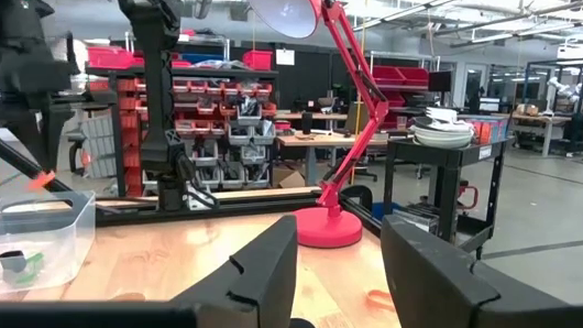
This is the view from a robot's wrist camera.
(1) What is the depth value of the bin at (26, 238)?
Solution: It's about 0.46 metres away.
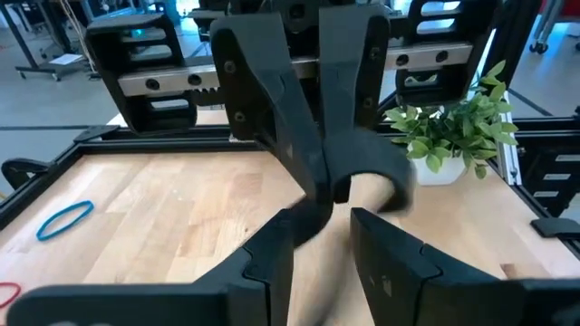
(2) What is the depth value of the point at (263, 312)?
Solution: It's about 0.05 metres away.
